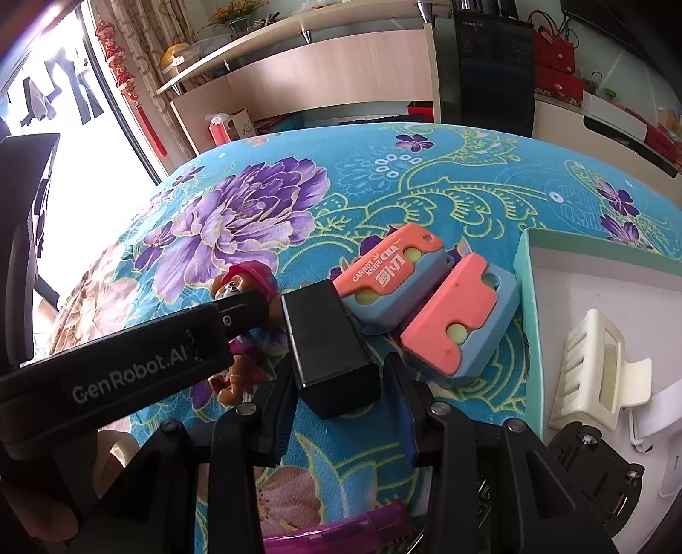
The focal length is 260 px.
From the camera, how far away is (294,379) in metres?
0.098

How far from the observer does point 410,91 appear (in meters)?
0.965

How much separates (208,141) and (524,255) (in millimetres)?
1564

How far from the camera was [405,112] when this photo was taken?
3.798 feet

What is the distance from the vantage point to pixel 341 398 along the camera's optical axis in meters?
0.099

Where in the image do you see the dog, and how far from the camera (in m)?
[247, 277], 0.131 m

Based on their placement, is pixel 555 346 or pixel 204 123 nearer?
pixel 555 346

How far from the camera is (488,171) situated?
19.3 centimetres

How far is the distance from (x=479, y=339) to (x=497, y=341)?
0.039 ft

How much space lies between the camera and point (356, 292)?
135 millimetres

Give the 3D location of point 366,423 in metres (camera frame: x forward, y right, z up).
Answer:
(0.110, 0.012, -0.060)

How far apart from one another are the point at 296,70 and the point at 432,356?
1.539 metres

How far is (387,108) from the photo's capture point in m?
1.186

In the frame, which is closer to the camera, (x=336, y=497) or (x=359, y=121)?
(x=336, y=497)

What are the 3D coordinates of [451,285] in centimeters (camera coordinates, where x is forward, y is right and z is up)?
(12.4, 5.6, 0.4)

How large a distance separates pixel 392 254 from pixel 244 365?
0.098 meters

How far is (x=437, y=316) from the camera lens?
11.6cm

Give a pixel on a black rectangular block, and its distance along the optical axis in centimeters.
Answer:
(328, 341), 9.7 centimeters

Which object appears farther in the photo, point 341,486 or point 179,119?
point 179,119
